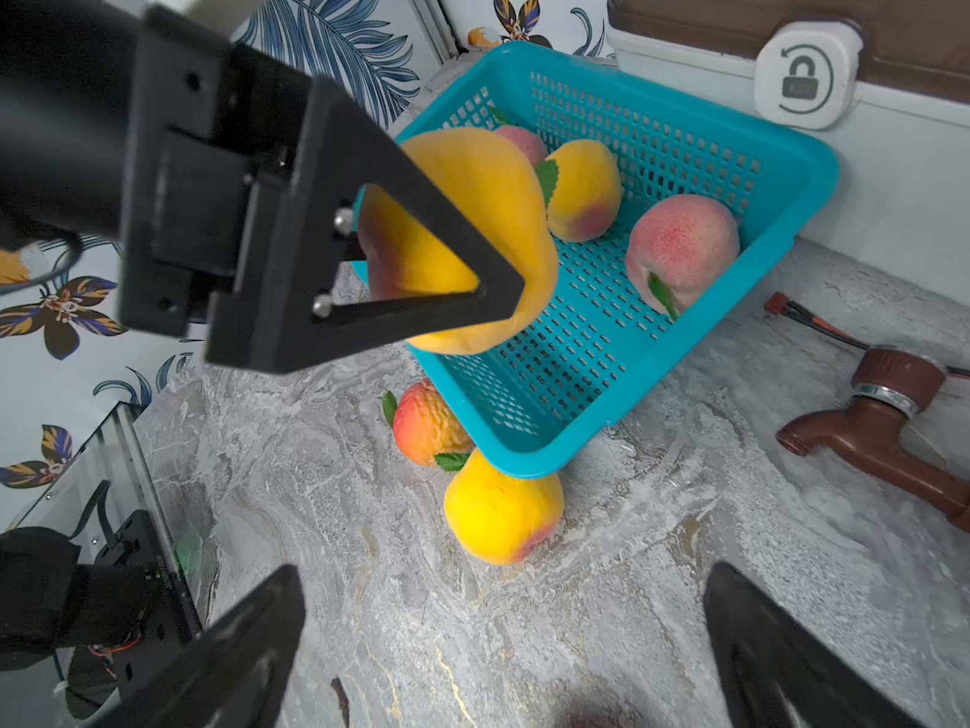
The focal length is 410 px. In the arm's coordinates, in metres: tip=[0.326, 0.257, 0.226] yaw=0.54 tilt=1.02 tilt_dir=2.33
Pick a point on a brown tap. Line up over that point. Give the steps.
Brown tap: pixel (889, 441)
Spot straight below the gripper: (616, 602)
Error right in the picture: about 0.168 m
Error up in the picture: about 0.078 m
Picture right, in the arm's axes = (cos(yaw), sin(yaw)) = (cos(0.54), sin(0.54)) = (0.858, 0.514)
Picture up, in the arm's axes = (-sin(yaw), cos(yaw)) = (-0.514, 0.858)
Move = error right * picture right + error up * picture up = 0.168 * (0.858, 0.514) + 0.078 * (-0.514, 0.858) = (0.104, 0.153) m
Goal = tip + move = (0.326, 0.257) + (0.104, 0.153) = (0.430, 0.410) m
Distance to move = sqrt(0.104^2 + 0.153^2) = 0.185 m
Lined up before the move (within 0.02 m)? 0.185 >= 0.02, so no
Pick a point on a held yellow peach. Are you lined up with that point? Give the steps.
Held yellow peach: pixel (479, 188)
Spot straight below the gripper: (616, 602)
Error right in the picture: about -0.008 m
Error up in the picture: about 0.118 m
Picture right, in the arm's axes = (cos(yaw), sin(yaw)) = (cos(0.54), sin(0.54)) = (0.858, 0.514)
Picture up, in the arm's axes = (-sin(yaw), cos(yaw)) = (-0.514, 0.858)
Move = error right * picture right + error up * picture up = -0.008 * (0.858, 0.514) + 0.118 * (-0.514, 0.858) = (-0.068, 0.097) m
Goal = tip + move = (0.326, 0.257) + (-0.068, 0.097) = (0.258, 0.354) m
Distance to move = sqrt((-0.068)^2 + 0.097^2) = 0.118 m
Lined up (within 0.02 m)? 0.118 >= 0.02, so no
